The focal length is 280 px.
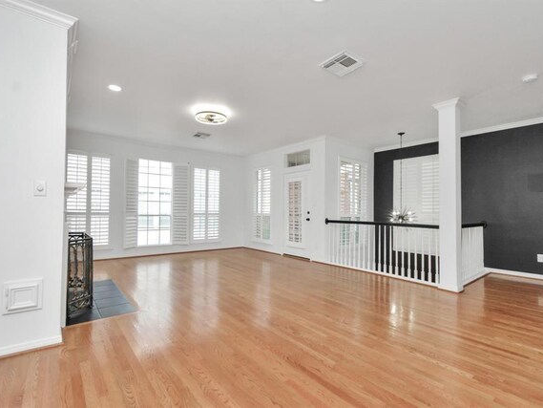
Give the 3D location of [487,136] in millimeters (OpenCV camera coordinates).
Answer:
(3985, -1255, 5229)

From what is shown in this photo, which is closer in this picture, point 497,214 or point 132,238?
point 497,214

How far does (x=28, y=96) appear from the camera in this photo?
6.89 ft

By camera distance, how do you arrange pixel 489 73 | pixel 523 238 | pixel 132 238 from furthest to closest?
pixel 132 238
pixel 523 238
pixel 489 73

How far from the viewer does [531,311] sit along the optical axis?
10.5 ft

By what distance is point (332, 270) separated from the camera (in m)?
5.05

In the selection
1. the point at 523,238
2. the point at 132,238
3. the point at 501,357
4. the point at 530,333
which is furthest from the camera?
the point at 132,238

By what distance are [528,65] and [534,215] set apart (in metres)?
2.88

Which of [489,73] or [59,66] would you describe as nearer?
[59,66]

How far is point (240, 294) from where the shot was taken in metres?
3.55

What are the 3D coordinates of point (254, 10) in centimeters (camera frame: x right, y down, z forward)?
(-14, -152, 216)

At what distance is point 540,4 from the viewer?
7.04 feet

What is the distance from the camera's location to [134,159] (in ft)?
20.0

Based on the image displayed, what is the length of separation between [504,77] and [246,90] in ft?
9.98

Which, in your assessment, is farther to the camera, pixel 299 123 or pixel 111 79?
pixel 299 123

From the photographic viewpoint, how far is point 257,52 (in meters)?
2.71

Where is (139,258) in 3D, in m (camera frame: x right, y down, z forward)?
(-2.90, 1.19, 5.95)

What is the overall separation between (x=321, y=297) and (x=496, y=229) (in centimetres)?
381

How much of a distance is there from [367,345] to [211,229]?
557 cm

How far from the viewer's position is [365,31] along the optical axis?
241cm

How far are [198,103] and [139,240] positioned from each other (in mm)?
3733

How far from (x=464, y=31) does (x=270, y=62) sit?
5.71 ft

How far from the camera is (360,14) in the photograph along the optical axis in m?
2.22
